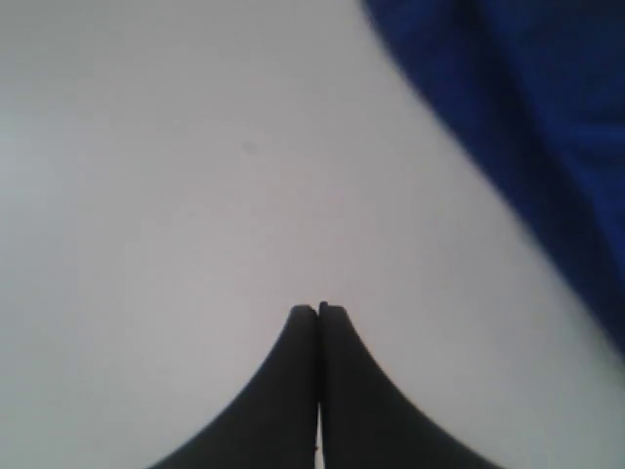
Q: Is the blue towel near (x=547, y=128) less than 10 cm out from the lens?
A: no
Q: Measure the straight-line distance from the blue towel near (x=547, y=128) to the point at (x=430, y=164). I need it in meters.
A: 0.049 m
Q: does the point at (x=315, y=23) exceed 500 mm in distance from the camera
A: no
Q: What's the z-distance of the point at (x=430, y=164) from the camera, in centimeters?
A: 20.7 cm
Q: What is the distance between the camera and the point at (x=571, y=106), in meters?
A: 0.198 m
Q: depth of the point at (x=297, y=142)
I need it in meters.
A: 0.215 m
